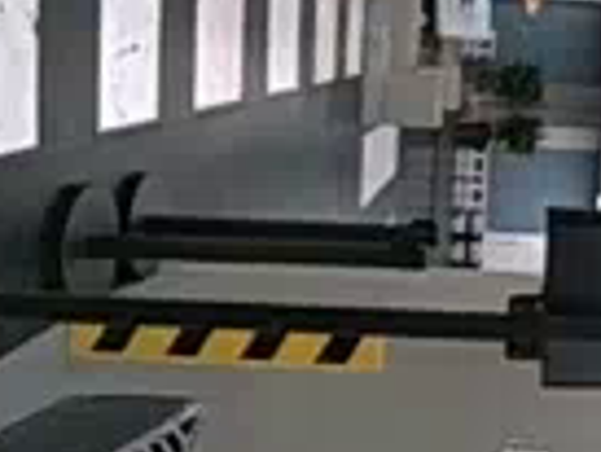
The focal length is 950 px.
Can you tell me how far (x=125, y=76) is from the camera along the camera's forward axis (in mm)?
2855

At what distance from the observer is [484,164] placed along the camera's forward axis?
37.682 ft

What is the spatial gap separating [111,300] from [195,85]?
173.1 centimetres

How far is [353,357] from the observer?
8.214 ft

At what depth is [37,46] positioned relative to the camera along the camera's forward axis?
92.93 inches

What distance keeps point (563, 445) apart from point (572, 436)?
0.033 m

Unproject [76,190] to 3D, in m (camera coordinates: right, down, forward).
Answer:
(-0.537, -0.098, 2.613)

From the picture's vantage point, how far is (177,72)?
10.673 ft

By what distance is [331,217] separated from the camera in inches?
236.39

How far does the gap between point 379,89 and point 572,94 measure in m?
5.009

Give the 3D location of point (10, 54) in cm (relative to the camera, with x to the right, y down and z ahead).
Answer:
(-60.6, -38.0, 225.6)

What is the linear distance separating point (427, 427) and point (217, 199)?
156.2cm

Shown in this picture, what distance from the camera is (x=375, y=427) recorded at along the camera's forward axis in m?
2.533

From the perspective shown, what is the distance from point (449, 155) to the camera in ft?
37.754

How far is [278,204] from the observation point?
468.8 centimetres

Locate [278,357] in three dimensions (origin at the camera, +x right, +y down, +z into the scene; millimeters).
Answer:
(-39, 329, 2546)
